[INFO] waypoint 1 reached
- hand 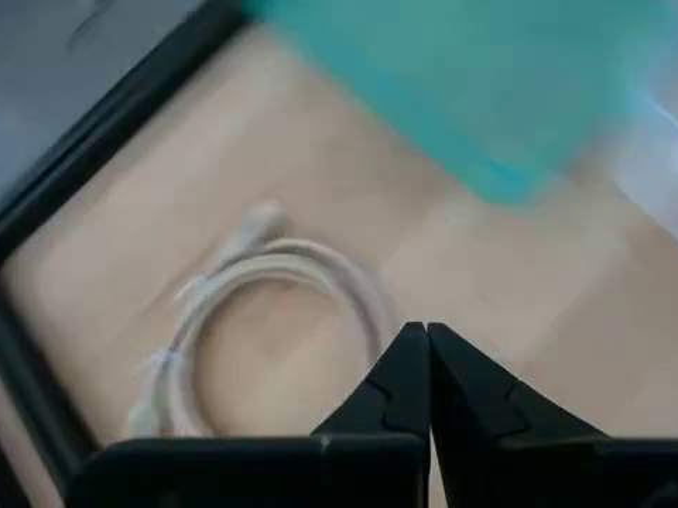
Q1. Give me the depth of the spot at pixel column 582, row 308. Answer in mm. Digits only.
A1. 233

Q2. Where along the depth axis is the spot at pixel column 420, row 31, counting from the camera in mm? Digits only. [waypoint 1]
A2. 310

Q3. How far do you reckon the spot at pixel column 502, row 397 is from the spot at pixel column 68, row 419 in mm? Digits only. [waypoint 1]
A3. 299

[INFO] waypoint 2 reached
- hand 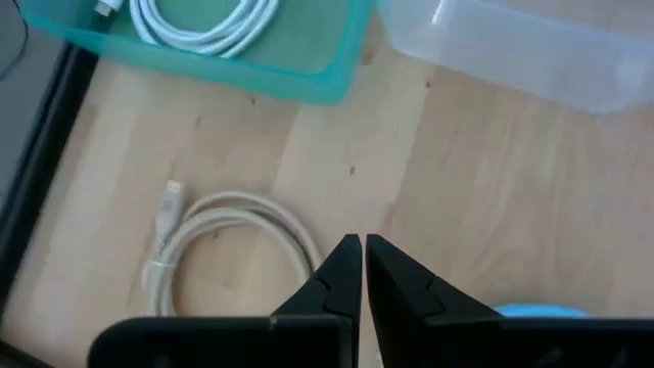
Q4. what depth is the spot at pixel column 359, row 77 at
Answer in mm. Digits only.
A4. 255

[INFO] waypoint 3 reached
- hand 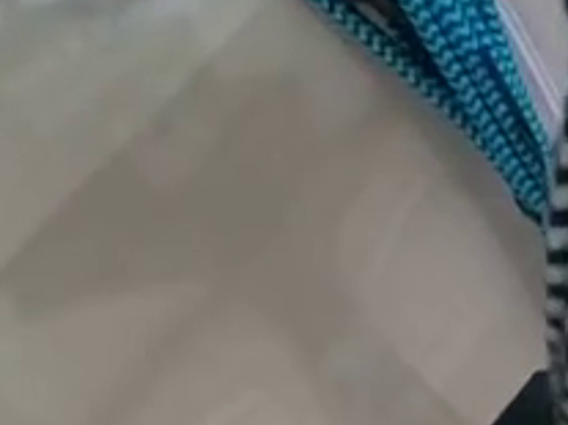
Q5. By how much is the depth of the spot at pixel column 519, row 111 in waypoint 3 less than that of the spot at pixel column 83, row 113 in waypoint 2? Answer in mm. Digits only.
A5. 165

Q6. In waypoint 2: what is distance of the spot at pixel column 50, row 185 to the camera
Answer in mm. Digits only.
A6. 299

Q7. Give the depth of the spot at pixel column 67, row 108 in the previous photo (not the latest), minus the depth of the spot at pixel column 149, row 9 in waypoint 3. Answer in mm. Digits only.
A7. 159

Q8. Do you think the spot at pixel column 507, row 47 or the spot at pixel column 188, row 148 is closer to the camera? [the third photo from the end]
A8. spot at pixel column 507, row 47

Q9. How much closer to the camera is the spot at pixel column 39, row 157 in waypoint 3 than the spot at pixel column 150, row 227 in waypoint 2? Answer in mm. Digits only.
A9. 136

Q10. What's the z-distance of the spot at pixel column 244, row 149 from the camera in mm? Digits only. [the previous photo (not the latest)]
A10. 267

